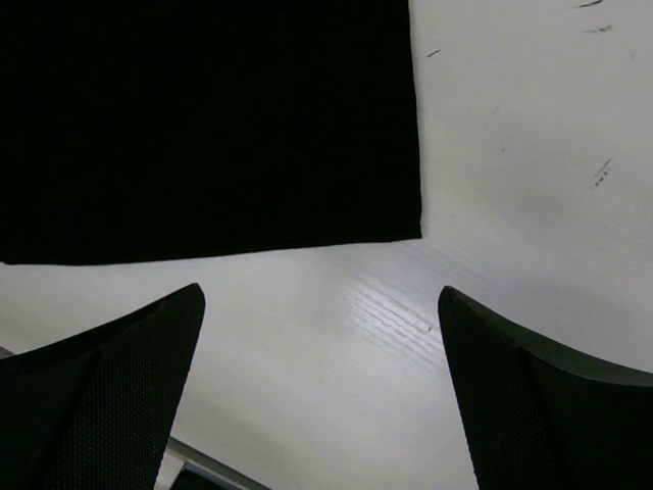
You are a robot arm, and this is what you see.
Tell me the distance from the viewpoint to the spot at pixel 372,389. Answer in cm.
About 28.8 centimeters.
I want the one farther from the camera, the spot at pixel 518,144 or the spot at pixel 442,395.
The spot at pixel 442,395 is further away.
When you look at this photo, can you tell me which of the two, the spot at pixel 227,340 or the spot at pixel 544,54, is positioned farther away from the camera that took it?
The spot at pixel 227,340 is the more distant one.
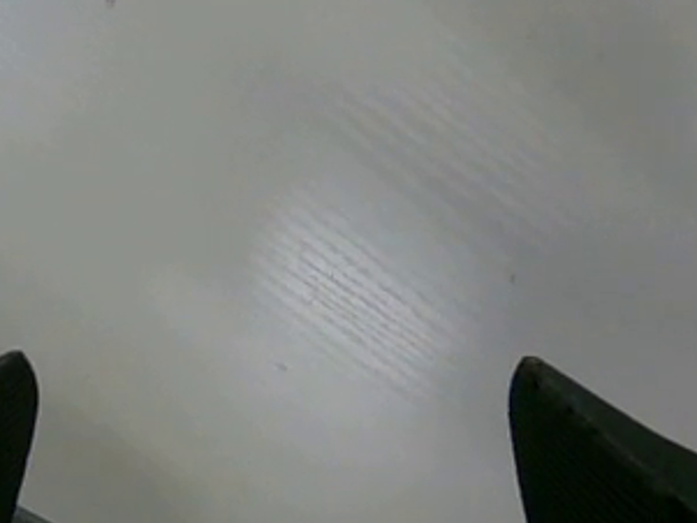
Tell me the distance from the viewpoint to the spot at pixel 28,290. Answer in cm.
About 31.3 centimeters.
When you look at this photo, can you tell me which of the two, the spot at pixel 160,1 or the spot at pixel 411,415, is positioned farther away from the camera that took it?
The spot at pixel 411,415 is the more distant one.
